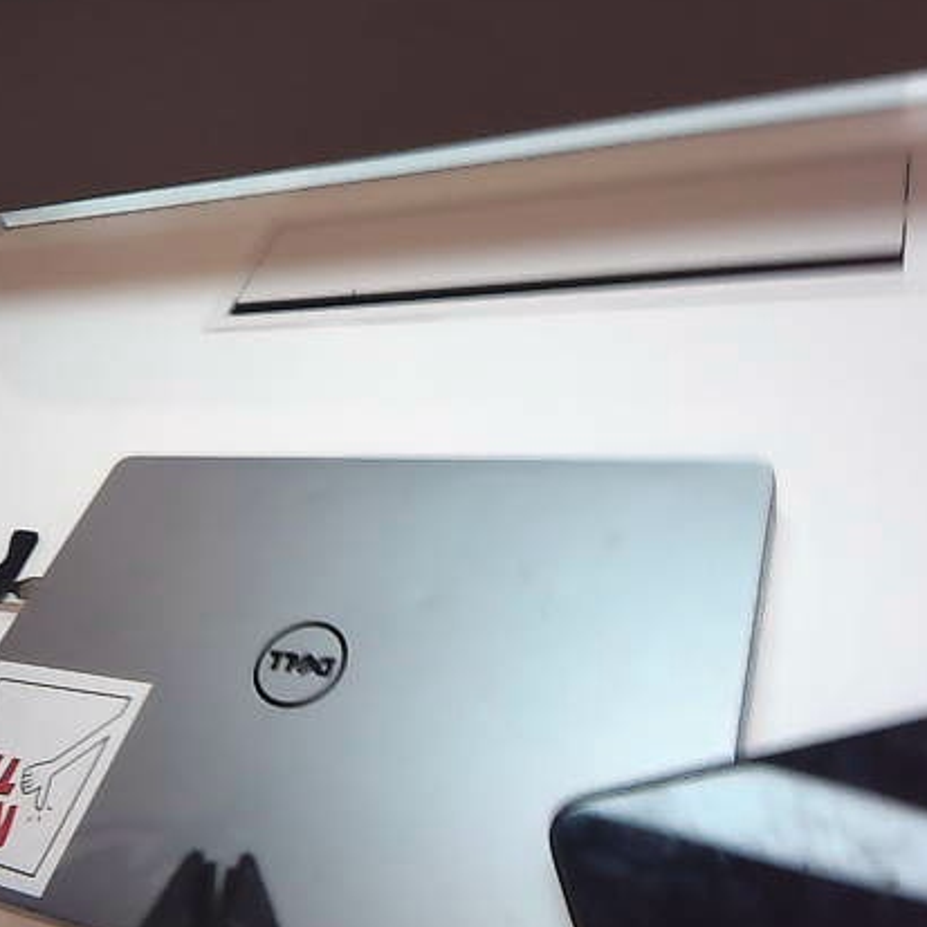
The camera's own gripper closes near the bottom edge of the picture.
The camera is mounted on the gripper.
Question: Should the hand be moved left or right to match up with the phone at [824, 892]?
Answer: right

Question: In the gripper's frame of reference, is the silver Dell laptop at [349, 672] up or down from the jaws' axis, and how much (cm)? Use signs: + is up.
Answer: -18.0

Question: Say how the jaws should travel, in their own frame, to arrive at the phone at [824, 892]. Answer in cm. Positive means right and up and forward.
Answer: [14.5, -15.7, 12.5]

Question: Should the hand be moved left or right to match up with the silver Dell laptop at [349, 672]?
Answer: right

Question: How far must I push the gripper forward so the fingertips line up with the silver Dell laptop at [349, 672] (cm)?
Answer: 23.9

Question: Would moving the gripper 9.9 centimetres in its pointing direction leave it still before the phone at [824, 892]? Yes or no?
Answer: yes

